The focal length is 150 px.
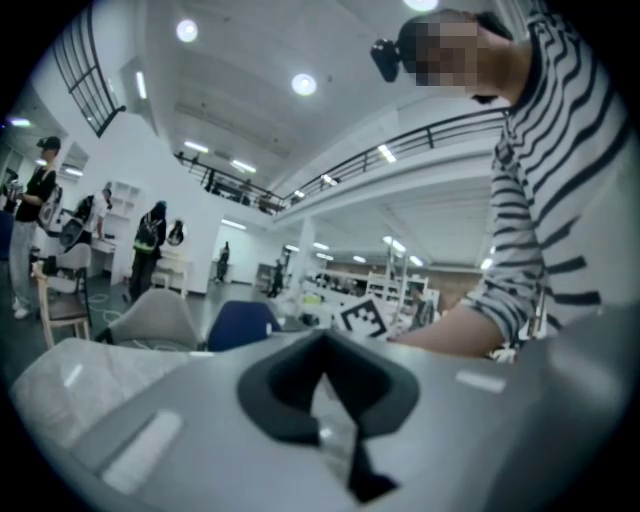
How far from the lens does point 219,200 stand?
4128 mm

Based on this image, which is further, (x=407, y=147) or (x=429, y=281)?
(x=429, y=281)

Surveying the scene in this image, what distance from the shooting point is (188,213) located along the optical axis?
2.563 m

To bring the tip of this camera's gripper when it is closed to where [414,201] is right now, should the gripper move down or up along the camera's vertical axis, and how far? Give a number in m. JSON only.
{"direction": "up", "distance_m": 1.037}

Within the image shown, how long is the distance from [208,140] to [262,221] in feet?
16.241

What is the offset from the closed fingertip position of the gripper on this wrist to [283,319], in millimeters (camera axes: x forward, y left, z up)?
(2731, 768, -1218)

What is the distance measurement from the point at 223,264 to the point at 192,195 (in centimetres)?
281.0

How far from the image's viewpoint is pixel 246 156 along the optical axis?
6.027 metres

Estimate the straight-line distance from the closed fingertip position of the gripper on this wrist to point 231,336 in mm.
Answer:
794

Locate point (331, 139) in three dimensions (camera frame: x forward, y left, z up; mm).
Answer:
(3838, -304, 3510)

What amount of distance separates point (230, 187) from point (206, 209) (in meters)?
2.177

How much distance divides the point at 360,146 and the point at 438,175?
4768 millimetres

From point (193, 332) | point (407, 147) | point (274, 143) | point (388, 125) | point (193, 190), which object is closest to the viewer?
point (193, 332)

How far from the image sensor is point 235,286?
16.238 feet

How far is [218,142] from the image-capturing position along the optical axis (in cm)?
500.1

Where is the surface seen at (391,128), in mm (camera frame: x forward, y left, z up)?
(3815, -2319, 4241)

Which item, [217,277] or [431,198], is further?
[217,277]

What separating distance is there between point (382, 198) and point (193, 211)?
12.306 ft

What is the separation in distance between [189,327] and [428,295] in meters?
7.314

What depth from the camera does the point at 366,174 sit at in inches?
86.03

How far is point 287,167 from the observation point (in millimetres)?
5902

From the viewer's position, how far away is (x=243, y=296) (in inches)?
154.65

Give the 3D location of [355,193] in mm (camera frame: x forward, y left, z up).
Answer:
(2400, -577, 1066)

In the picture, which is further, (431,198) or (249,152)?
(249,152)

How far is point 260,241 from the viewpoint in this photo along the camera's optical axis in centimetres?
609.1

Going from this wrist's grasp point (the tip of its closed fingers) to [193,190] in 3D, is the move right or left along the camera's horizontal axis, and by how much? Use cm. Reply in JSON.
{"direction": "left", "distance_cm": 283.6}

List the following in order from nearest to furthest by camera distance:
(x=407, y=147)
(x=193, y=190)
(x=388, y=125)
1. (x=407, y=147)
2. (x=193, y=190)
3. (x=388, y=125)
